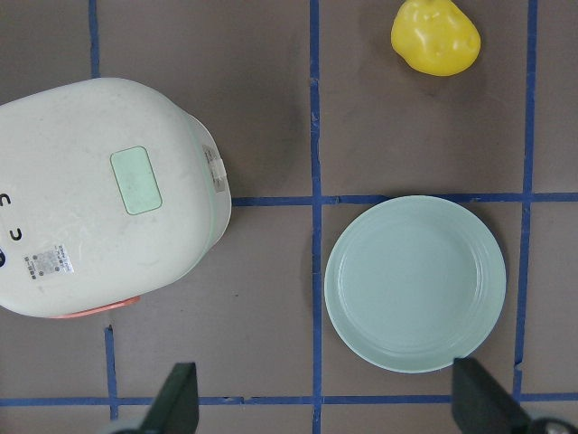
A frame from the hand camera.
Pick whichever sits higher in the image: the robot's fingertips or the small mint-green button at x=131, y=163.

The small mint-green button at x=131, y=163 is higher in the image.

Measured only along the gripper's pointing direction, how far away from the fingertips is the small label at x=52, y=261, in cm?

Looks like 14.3 centimeters.

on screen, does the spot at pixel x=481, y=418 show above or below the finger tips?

The spot at pixel x=481, y=418 appears below the finger tips in the photo.

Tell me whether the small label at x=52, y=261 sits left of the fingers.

Yep.

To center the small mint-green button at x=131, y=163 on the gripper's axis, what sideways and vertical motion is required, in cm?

The gripper should go 12.5 centimeters left and 8.4 centimeters up.

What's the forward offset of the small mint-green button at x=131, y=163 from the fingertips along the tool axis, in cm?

I'd say 14.2 centimeters.

